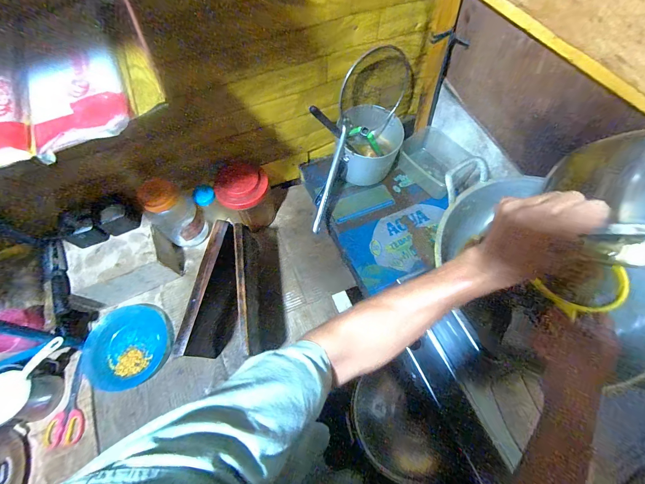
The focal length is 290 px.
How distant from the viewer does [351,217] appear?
870mm

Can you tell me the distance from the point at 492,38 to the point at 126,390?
1.183m

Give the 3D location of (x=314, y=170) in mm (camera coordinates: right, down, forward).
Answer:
(-27, -238, 991)

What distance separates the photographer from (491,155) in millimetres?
771

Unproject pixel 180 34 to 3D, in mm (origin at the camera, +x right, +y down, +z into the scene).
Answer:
(-263, -384, 547)

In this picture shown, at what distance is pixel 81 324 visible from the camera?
76.7 cm

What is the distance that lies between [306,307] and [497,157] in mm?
639

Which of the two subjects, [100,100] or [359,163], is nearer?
[100,100]

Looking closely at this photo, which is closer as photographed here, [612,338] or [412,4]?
[612,338]

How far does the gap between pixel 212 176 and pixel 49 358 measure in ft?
1.954

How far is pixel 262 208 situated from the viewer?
0.895m

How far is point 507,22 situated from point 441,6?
153 millimetres

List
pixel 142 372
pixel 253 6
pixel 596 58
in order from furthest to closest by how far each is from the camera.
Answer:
pixel 142 372 → pixel 253 6 → pixel 596 58

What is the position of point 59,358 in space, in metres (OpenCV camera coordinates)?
(-0.668, 0.296, 0.749)

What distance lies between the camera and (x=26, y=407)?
67.9 centimetres

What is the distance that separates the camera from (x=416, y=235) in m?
0.835

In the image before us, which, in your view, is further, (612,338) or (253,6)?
(253,6)

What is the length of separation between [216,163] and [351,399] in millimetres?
762

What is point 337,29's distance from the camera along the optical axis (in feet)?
2.111

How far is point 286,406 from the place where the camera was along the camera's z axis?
11.02 inches

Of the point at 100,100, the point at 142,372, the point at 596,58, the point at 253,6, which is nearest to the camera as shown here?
the point at 100,100

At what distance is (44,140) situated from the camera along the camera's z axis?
341 mm

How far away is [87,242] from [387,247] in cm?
78.9
